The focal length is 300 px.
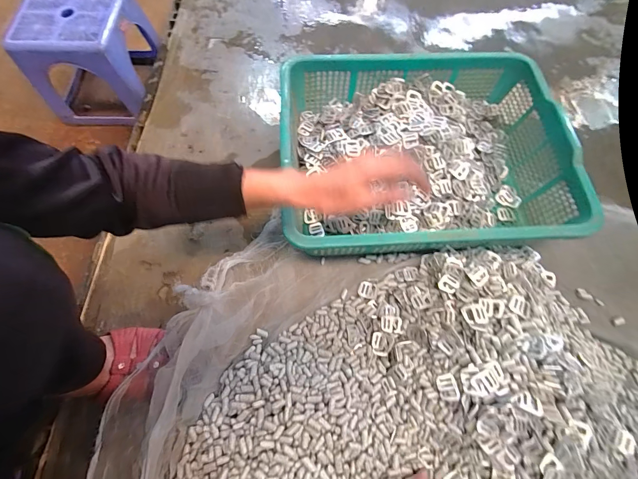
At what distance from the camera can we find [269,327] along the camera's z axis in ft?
1.635

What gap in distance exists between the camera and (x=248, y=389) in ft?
1.432

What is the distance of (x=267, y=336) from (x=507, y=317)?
358 mm

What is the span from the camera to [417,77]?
0.603 m

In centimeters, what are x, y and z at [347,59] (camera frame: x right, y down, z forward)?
(5.3, -33.5, 56.6)

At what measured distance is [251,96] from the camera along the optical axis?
2.235 feet

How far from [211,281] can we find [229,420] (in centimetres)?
19.5

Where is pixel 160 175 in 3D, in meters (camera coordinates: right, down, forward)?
(-0.164, -0.066, 0.317)

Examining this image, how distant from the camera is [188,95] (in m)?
0.671

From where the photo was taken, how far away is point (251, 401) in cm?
42.4

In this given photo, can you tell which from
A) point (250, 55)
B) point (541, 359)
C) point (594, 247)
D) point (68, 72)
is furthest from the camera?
point (68, 72)

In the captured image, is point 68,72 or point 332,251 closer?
point 332,251

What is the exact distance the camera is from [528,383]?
391mm

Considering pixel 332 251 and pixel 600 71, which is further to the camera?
pixel 600 71

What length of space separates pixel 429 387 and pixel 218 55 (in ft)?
2.677

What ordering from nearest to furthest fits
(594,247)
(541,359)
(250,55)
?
(541,359)
(594,247)
(250,55)

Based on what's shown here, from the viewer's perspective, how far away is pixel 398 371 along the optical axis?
1.511ft

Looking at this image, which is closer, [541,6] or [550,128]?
[550,128]

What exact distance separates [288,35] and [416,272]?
26.44 inches

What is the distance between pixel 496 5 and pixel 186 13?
2.889 ft

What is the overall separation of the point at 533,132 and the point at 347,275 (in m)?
0.447

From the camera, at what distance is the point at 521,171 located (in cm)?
60.4

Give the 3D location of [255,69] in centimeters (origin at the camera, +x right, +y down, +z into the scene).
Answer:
(-14.9, -39.8, 71.4)
